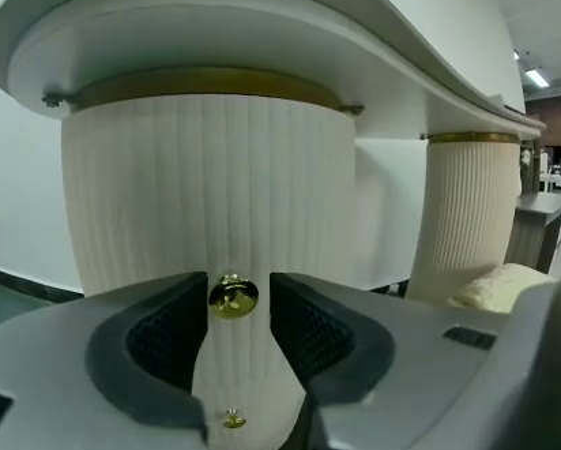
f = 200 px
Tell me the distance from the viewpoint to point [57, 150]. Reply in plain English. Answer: Looks like 45.3 centimeters.
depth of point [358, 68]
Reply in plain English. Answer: 12.0 centimeters from the camera.
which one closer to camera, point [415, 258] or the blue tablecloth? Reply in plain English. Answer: I can't spot any blue tablecloth.
